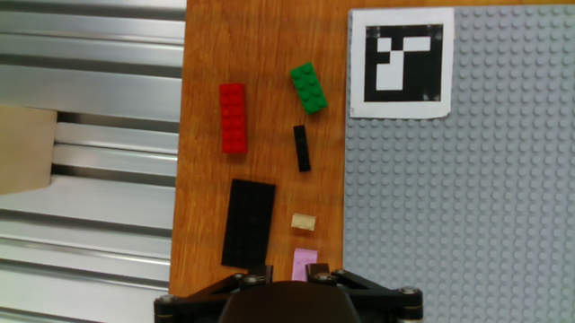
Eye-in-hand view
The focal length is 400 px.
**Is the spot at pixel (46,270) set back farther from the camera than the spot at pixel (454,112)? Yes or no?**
Yes.

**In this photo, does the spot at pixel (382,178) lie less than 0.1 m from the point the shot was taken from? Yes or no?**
No.

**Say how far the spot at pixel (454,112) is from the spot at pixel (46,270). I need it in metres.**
About 0.326 m.

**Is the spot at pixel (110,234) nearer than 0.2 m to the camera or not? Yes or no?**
No.

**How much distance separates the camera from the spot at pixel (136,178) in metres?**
About 0.303 m.

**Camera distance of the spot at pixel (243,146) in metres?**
About 0.279 m.

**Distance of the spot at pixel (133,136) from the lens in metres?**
About 0.301 m.

